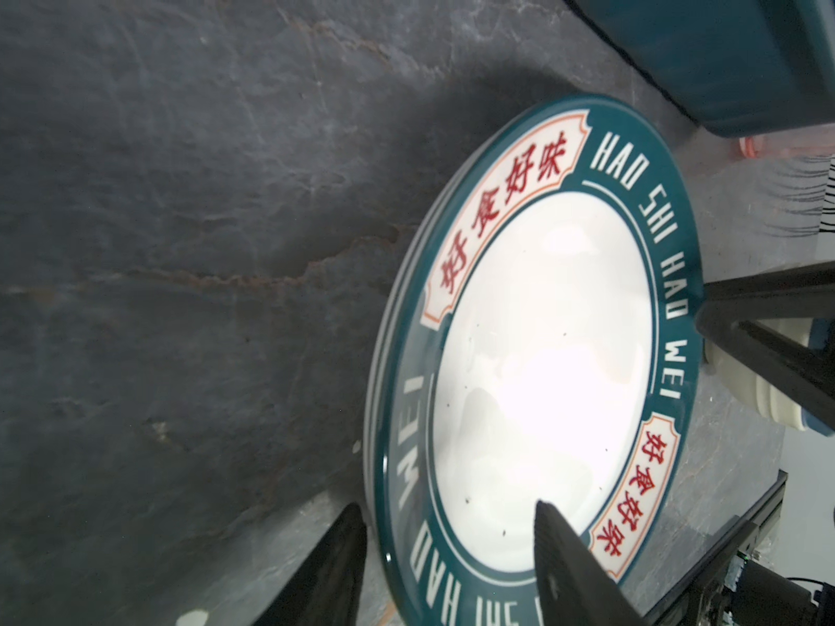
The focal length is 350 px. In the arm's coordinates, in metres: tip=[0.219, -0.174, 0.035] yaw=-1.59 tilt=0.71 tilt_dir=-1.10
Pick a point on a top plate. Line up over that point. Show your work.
Top plate: pixel (533, 379)
Where the gripper would land: (427, 501)
Error right in the picture ~ 0.058 m
Error up in the picture ~ 0.020 m
Picture right, in the arm's axes = (cos(yaw), sin(yaw)) = (cos(-1.59), sin(-1.59)) = (-0.019, -1.000)
Picture up, in the arm's axes = (-sin(yaw), cos(yaw)) = (1.000, -0.019)
Move = error right * picture right + error up * picture up = 0.058 * (-0.019, -1.000) + 0.020 * (1.000, -0.019) = (0.019, -0.058) m
New position = tip + move = (0.219, -0.174) + (0.019, -0.058) = (0.238, -0.232) m
Length of the move = sqrt(0.019**2 + (-0.058)**2) = 0.061 m
Lined up to begin with (within 0.02 m)? 0.061 >= 0.02, so no
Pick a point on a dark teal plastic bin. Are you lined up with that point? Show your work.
Dark teal plastic bin: pixel (763, 66)
Where the gripper would land: (427, 501)
Error right in the picture ~ 0.146 m
Error up in the picture ~ 0.138 m
Picture right, in the arm's axes = (cos(yaw), sin(yaw)) = (cos(-1.59), sin(-1.59)) = (-0.019, -1.000)
Picture up, in the arm's axes = (-sin(yaw), cos(yaw)) = (1.000, -0.019)
Move = error right * picture right + error up * picture up = 0.146 * (-0.019, -1.000) + 0.138 * (1.000, -0.019) = (0.135, -0.149) m
New position = tip + move = (0.219, -0.174) + (0.135, -0.149) = (0.354, -0.323) m
Length of the move = sqrt(0.135**2 + (-0.149)**2) = 0.201 m
Lined up (within 0.02 m)? 0.201 >= 0.02, so no
